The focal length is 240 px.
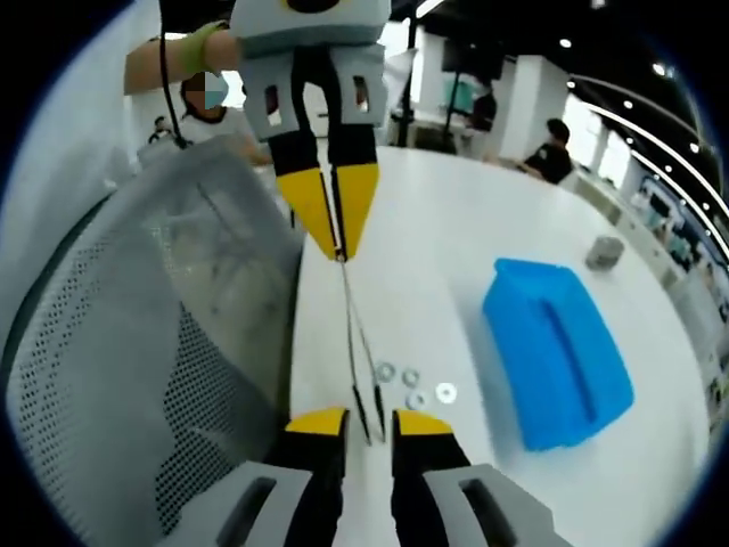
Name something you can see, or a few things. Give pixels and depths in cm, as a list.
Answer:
- container [558,343]: 19.6 cm
- tweezers [350,325]: 19.8 cm
- table [456,228]: 32.6 cm
- washers [410,377]: 17.2 cm

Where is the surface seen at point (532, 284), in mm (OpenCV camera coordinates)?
(175, -7, 214)

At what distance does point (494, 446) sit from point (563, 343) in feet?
0.48

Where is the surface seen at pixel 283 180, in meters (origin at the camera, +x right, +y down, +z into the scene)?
(-0.039, -0.051, 0.099)

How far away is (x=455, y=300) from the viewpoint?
23.0cm

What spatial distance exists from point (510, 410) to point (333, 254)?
179mm

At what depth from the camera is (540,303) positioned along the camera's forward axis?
23.1 centimetres

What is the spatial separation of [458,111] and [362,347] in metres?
1.90

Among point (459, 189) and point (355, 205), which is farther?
point (459, 189)

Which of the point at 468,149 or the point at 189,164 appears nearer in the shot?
the point at 189,164

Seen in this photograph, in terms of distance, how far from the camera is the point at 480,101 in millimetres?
1544

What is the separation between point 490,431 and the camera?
142mm

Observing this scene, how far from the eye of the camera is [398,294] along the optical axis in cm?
22.9

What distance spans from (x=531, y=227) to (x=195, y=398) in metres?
0.54

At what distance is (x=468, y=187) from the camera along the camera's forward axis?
46.0cm

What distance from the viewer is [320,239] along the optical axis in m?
0.11

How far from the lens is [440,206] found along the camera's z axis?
1.214 feet
